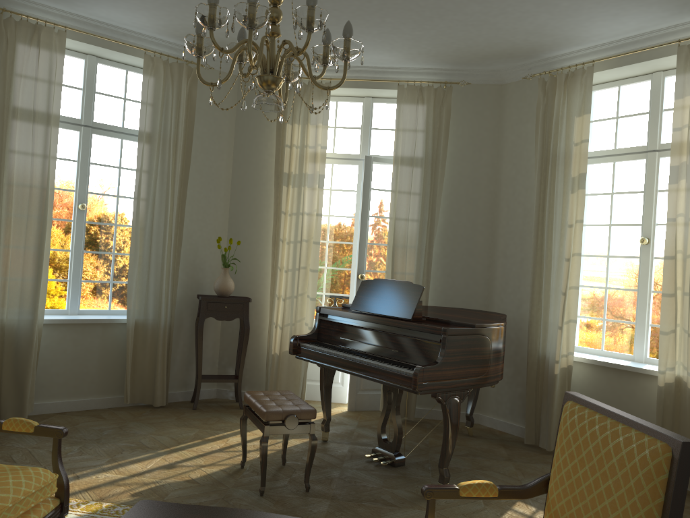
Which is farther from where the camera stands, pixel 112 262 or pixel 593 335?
pixel 112 262

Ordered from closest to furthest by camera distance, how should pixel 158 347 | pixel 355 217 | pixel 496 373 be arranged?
pixel 496 373, pixel 158 347, pixel 355 217

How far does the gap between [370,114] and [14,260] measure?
381 cm

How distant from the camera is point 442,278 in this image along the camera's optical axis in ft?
20.3

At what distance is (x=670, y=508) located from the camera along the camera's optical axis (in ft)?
5.66

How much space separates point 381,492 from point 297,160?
3.44 m

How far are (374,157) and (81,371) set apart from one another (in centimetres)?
357

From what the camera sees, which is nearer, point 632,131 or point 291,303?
point 632,131

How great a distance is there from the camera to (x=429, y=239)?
5996mm

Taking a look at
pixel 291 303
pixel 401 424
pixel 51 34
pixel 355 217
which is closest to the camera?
pixel 401 424

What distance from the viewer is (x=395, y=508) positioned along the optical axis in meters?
3.82

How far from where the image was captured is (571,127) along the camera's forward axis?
5.33 metres

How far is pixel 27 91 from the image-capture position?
5.09m

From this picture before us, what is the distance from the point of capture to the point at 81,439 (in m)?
4.76

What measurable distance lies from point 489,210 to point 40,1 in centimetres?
456

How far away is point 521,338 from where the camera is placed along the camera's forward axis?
580 cm

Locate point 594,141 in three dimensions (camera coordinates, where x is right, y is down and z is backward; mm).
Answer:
(2366, -1114, -5663)

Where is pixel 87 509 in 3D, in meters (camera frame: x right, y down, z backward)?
(-1.50, 1.46, -3.48)

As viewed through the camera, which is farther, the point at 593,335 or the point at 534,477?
the point at 593,335

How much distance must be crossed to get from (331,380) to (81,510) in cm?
227

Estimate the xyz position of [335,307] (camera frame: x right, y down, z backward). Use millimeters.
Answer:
(-79, 423, -5170)

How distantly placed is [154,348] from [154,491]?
220cm

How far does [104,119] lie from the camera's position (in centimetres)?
595
